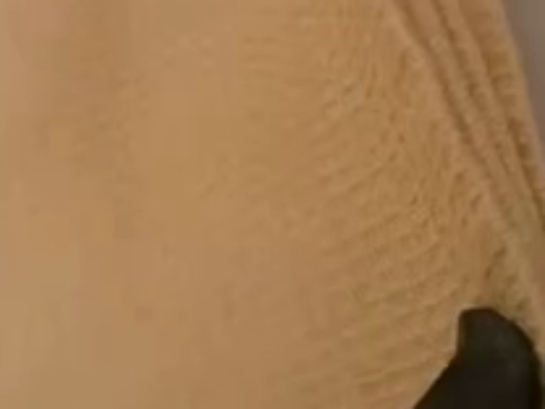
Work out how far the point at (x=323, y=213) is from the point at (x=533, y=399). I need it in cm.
6.1cm

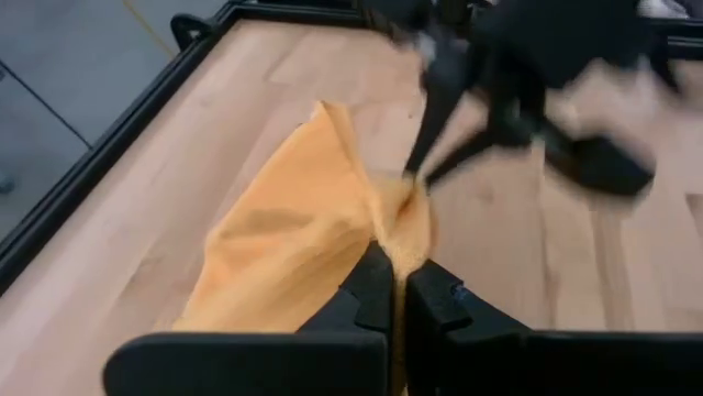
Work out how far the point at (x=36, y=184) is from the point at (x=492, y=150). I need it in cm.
218.0cm

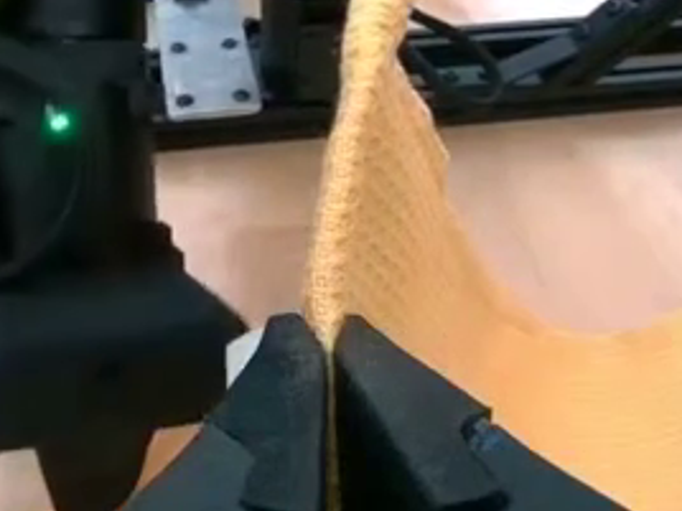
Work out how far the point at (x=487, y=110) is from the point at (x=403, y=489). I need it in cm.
42.1cm

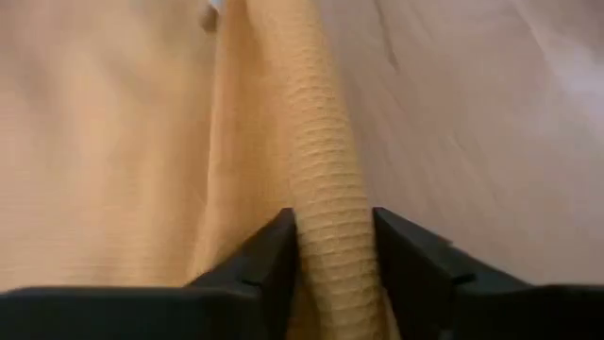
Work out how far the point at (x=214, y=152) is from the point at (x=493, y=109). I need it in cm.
13.0cm

